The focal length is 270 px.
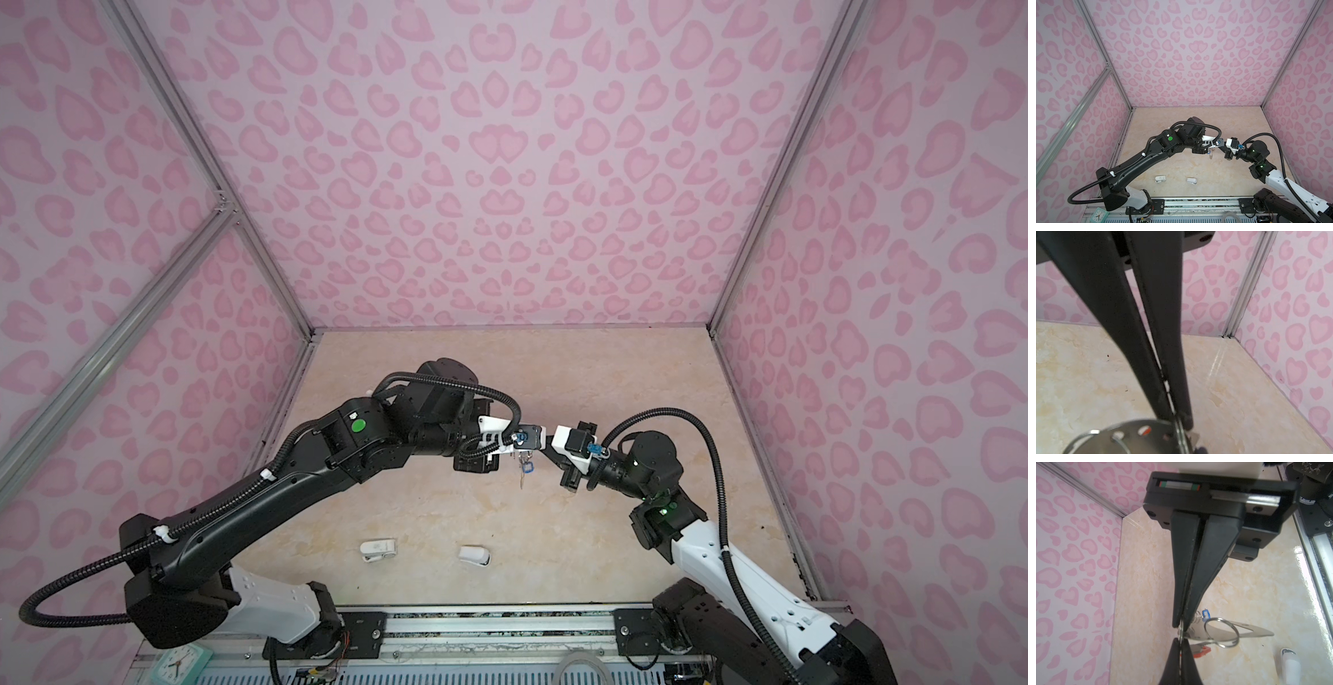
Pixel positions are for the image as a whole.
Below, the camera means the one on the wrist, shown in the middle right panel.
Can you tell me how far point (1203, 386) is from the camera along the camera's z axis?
64.6 centimetres

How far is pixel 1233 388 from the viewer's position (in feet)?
2.232

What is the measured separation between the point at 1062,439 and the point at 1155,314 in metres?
0.409

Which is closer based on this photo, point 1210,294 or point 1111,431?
point 1111,431

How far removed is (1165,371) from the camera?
9.5 cm

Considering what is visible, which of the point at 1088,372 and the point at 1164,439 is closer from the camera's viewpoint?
the point at 1164,439

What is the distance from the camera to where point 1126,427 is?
0.091m

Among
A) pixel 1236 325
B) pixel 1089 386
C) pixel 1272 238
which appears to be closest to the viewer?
pixel 1089 386

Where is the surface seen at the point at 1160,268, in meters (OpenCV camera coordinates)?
(-0.008, -0.023, 0.085)

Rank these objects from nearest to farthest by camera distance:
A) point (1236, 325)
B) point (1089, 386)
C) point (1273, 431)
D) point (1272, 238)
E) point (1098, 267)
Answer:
point (1098, 267), point (1089, 386), point (1273, 431), point (1272, 238), point (1236, 325)

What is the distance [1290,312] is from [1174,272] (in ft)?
2.429

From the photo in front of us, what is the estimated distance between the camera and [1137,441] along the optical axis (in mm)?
93

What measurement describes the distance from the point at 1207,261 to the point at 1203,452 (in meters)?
0.776

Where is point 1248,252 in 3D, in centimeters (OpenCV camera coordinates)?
(21.0, -27.7, 84.8)

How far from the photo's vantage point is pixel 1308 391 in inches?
27.63

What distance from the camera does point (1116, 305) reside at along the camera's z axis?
0.086 m

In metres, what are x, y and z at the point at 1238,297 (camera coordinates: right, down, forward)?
(0.188, -0.148, 0.915)

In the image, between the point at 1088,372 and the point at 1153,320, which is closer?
the point at 1153,320

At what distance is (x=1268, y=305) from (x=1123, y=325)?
80.7 cm

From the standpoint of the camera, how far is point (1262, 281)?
0.864 m

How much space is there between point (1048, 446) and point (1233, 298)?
0.701 metres

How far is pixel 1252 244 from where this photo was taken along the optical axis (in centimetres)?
83.7
